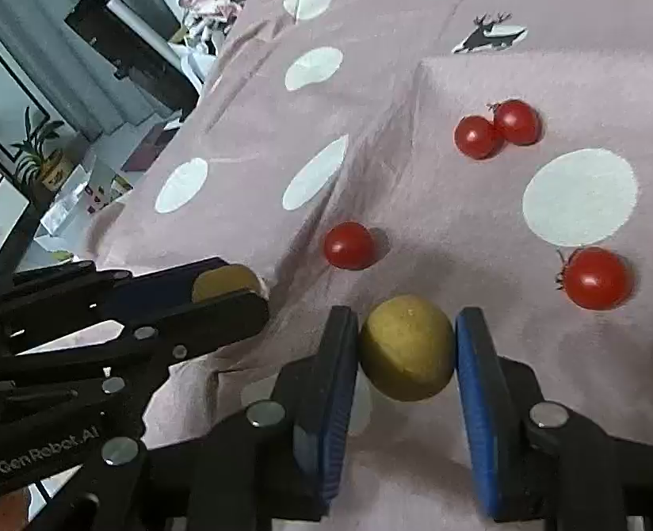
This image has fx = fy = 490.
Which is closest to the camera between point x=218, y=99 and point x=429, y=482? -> Point x=429, y=482.
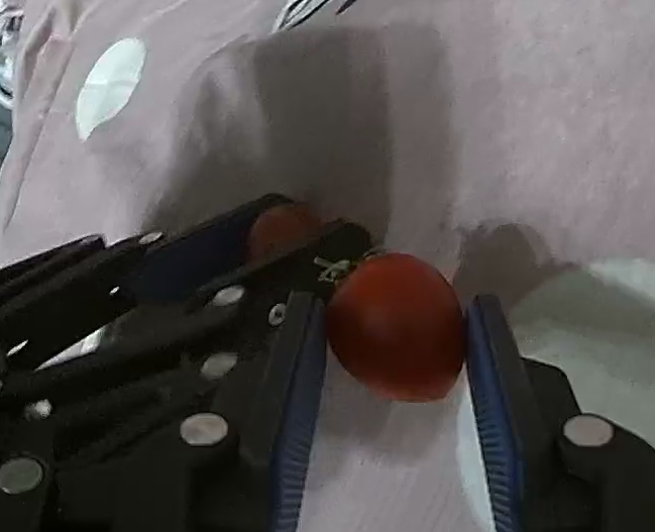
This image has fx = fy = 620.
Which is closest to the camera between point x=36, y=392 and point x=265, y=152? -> Point x=36, y=392.
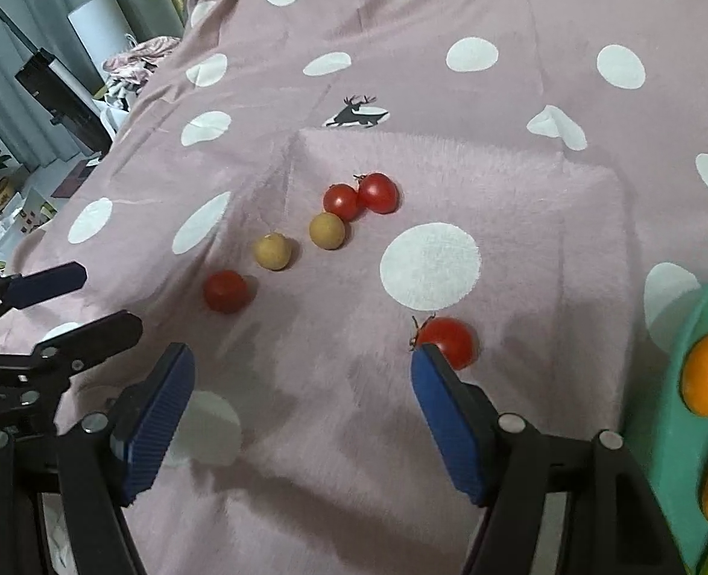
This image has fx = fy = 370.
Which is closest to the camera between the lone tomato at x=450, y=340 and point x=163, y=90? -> The lone tomato at x=450, y=340.
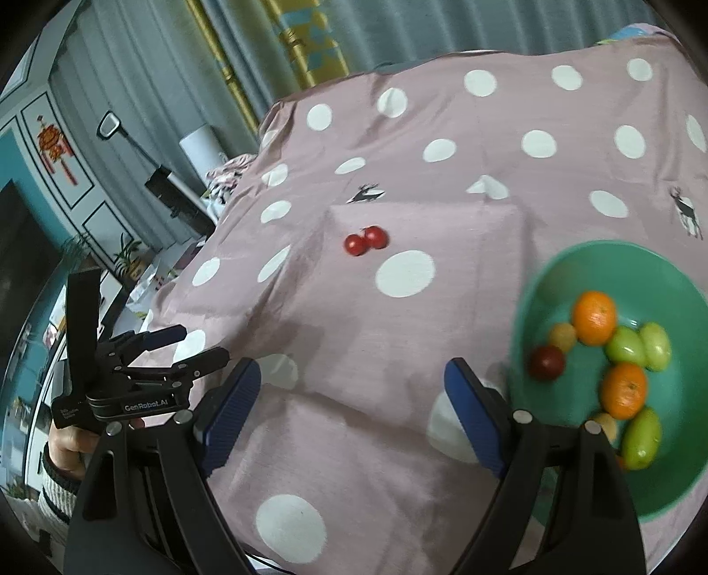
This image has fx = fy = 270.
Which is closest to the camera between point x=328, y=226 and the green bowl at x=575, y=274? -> The green bowl at x=575, y=274.
